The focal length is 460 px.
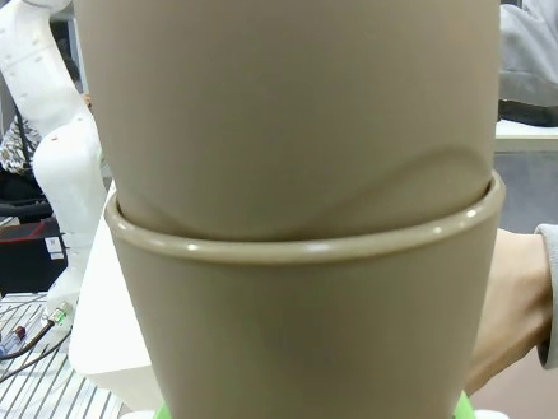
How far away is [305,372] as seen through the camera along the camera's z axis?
69mm

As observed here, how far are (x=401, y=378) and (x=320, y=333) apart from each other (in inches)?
0.74

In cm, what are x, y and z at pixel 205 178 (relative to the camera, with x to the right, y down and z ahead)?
(-1.0, -0.4, 6.1)

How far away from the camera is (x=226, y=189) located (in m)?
0.061

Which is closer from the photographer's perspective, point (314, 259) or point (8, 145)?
point (314, 259)

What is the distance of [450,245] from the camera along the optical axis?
0.212ft

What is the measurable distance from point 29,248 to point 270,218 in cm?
237.4

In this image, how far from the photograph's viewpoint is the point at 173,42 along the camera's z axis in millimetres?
55

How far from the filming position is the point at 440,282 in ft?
0.219

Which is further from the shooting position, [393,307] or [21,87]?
[21,87]

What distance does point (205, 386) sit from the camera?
7.5 centimetres

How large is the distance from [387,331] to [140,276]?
40 millimetres

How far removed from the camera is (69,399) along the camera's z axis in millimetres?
668

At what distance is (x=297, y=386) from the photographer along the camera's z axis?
7.0cm

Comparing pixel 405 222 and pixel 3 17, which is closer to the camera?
pixel 405 222

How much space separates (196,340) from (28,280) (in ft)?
8.023

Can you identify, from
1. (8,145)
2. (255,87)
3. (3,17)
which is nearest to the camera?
(255,87)

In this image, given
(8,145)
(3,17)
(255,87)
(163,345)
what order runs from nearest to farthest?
(255,87) < (163,345) < (3,17) < (8,145)

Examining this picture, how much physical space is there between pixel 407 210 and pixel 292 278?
0.061 feet

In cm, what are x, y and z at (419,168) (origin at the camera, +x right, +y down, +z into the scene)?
(1.9, -0.6, 6.1)

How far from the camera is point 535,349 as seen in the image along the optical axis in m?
0.487

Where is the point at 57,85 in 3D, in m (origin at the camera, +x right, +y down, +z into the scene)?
(-0.375, -0.215, 0.706)
